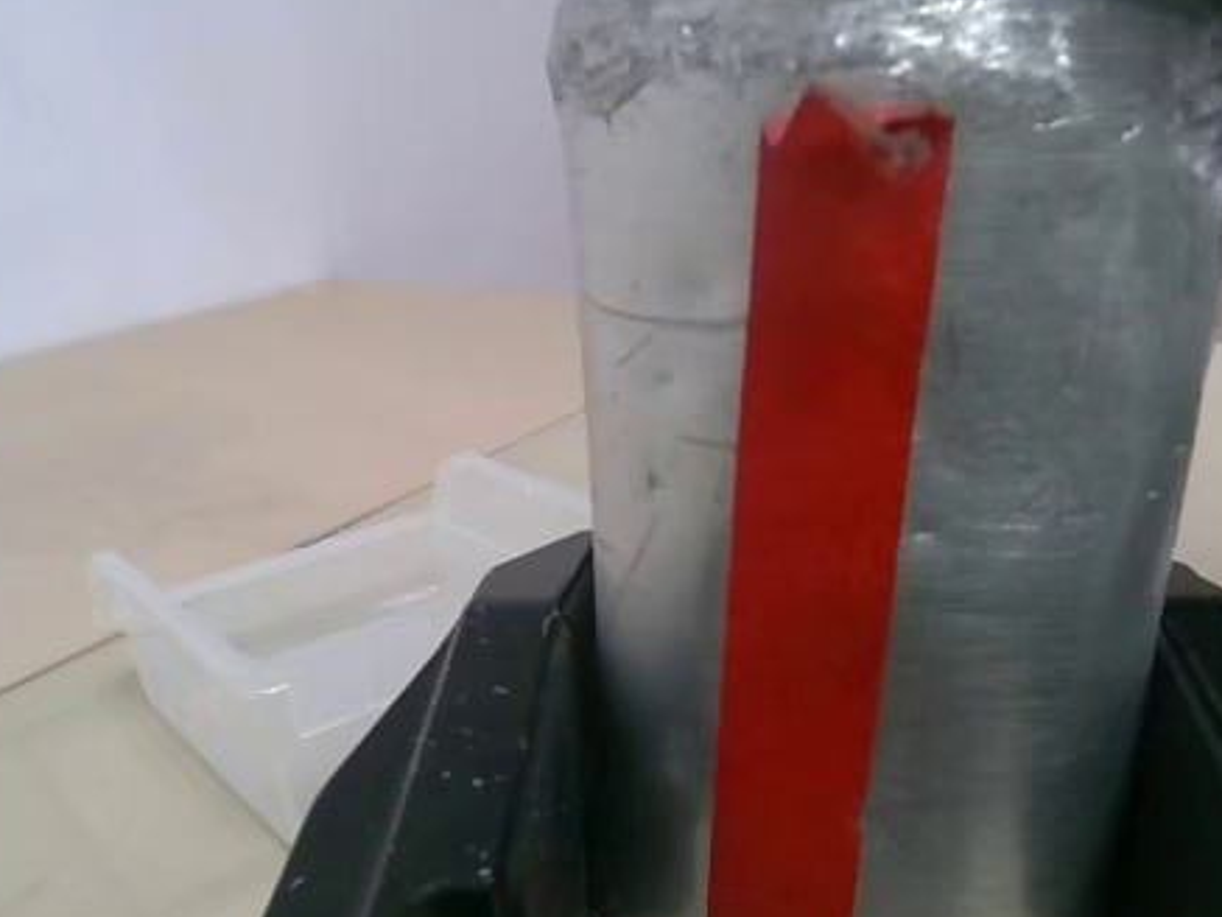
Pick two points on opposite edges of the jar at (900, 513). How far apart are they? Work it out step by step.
Real size ≈ 3.6 cm
Opposite edges: (595, 520), (1179, 507)
Apparent size = √((1179 - 595)² + (520 - 507)²) = 584 px
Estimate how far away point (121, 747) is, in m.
0.251
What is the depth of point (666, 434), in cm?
6.5
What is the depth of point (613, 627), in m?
0.075
